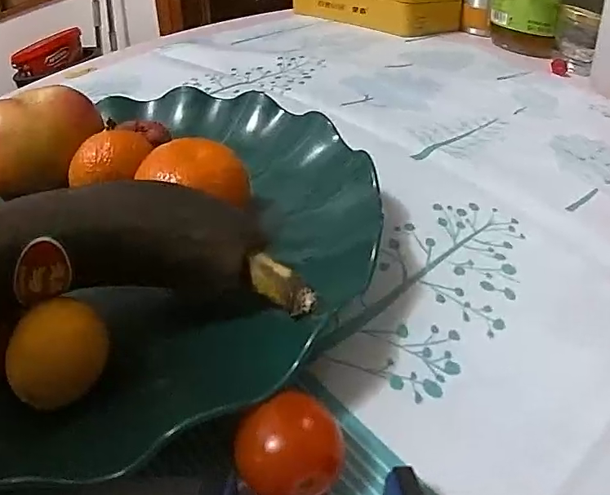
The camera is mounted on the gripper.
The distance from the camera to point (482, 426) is 136 mm.
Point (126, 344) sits 158 mm from the camera.
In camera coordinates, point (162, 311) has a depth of 171 mm.
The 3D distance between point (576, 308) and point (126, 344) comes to 167 mm.
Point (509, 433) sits 134 mm from the camera.
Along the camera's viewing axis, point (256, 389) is 122 mm out.
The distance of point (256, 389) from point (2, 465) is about 74 mm.
